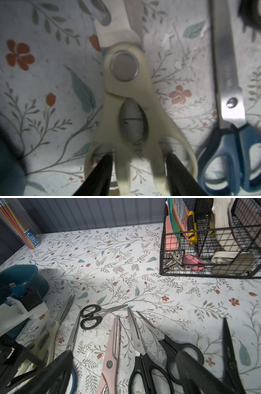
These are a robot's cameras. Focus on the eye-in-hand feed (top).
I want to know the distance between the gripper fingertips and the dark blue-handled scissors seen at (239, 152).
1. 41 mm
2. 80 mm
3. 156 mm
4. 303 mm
2.
